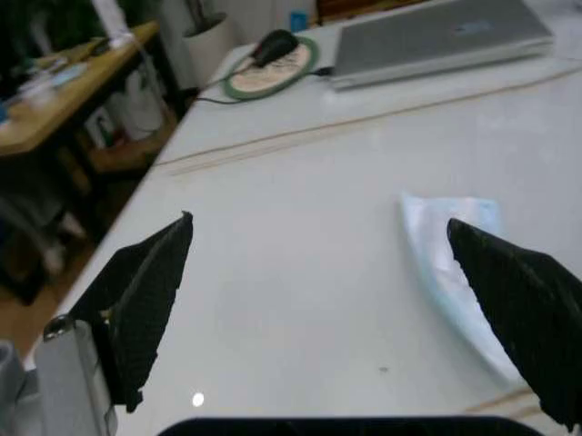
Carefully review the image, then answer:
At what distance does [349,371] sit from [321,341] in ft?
0.103

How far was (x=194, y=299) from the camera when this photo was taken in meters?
0.323

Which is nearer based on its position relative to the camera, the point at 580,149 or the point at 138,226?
the point at 580,149

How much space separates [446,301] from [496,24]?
0.399 metres

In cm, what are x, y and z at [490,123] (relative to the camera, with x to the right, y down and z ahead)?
(24.6, -8.7, 35.5)

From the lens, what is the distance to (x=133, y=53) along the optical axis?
128.0 cm

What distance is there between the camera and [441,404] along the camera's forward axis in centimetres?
20.7

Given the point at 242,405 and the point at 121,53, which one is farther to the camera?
the point at 121,53

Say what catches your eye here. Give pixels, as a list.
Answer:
- pale blue-white scrap (450,263)

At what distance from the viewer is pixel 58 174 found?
975mm

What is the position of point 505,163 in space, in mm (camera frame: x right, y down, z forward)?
(234, -45, 315)

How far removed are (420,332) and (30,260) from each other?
221.4 centimetres

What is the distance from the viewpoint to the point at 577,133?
1.026 feet

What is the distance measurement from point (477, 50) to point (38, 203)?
1936mm

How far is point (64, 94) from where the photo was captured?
42.96 inches

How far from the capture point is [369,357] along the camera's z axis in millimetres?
239

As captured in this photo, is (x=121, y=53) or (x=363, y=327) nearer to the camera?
(x=363, y=327)

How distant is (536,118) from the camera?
13.40 inches
